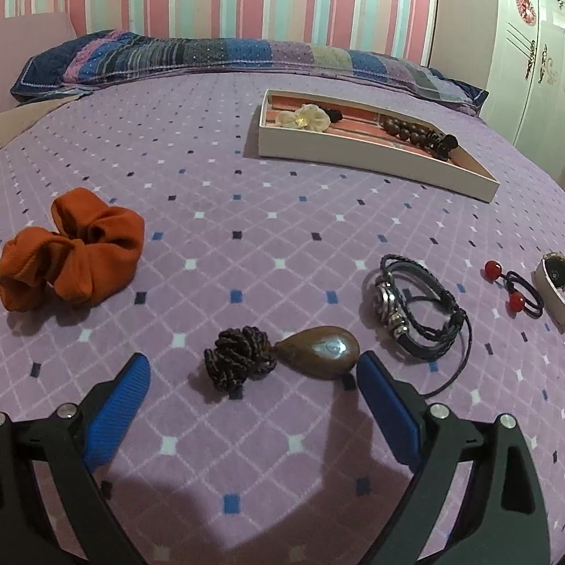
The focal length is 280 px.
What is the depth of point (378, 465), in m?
0.088
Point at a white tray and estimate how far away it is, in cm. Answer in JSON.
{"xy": [368, 153], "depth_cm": 25.7}
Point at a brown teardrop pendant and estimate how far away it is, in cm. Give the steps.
Position in the image: (318, 350)
Endpoints: (316, 326), (316, 378)
Size in the image = 378 - 326 = 52 px
Physical size ≈ 2.4 cm
Depth = focal length * physical size / size in the image = 280 * 2.4 / 52 = 12.9 cm
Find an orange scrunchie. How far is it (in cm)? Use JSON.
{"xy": [71, 253], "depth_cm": 11.3}
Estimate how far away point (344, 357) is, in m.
0.117
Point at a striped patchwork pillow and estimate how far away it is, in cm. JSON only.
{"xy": [205, 58], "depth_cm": 77.2}
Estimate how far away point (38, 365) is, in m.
0.109
